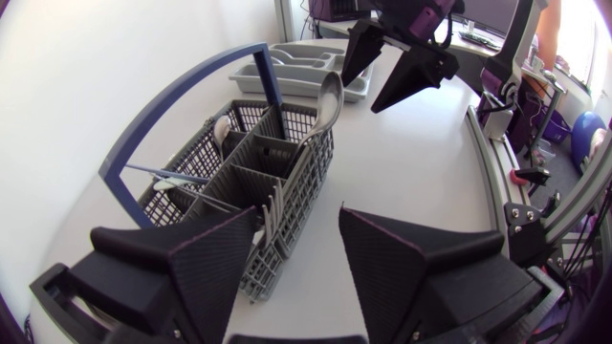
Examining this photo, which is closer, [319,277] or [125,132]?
[125,132]

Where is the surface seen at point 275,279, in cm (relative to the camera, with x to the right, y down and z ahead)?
(-2.4, 13.9, 21.5)

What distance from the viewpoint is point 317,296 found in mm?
212

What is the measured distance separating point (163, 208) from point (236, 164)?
0.324 feet

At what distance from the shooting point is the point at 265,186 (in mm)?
223

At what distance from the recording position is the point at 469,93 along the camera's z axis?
485 millimetres

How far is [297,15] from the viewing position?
1312 millimetres

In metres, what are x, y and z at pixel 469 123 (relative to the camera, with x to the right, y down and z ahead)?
(0.387, -0.072, 0.369)

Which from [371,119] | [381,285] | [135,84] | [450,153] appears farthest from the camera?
[135,84]

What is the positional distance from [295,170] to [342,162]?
0.570 ft

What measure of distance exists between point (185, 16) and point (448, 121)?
2.963 feet

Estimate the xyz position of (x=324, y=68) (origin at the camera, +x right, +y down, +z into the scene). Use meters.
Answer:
(0.071, -0.227, 0.528)

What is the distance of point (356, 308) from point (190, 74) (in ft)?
0.932

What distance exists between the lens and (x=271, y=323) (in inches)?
7.57

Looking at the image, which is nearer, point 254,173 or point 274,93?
point 254,173

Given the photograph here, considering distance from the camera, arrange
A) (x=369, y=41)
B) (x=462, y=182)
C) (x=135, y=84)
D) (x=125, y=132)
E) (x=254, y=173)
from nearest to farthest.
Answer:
1. (x=125, y=132)
2. (x=254, y=173)
3. (x=369, y=41)
4. (x=462, y=182)
5. (x=135, y=84)

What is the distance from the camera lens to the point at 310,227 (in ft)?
0.916

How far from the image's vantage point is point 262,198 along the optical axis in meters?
0.239

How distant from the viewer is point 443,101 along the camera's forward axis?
1.505 ft

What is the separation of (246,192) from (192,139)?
9.6 cm

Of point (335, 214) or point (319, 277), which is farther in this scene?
point (335, 214)

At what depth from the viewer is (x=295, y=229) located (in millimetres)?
242

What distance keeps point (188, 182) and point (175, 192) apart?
23mm
